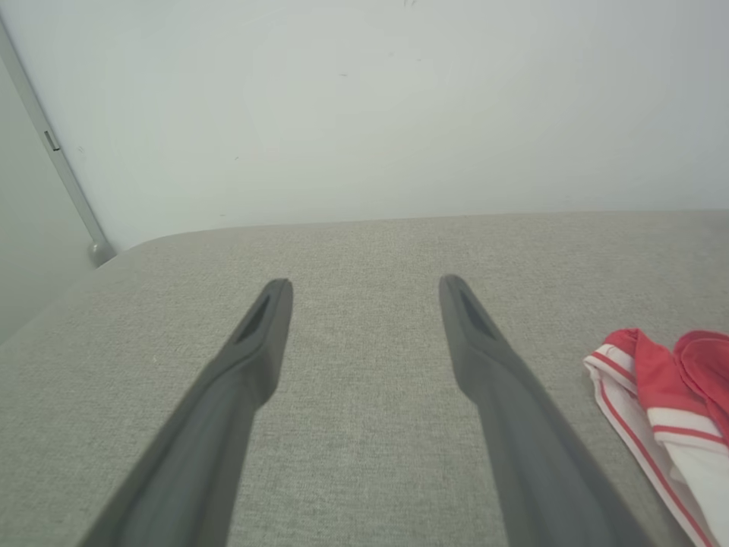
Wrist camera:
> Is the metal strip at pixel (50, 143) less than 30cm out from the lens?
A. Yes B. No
B. No
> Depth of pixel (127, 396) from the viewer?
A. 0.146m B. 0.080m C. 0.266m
C. 0.266m
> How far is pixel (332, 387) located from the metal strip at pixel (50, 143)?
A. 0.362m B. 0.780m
B. 0.780m
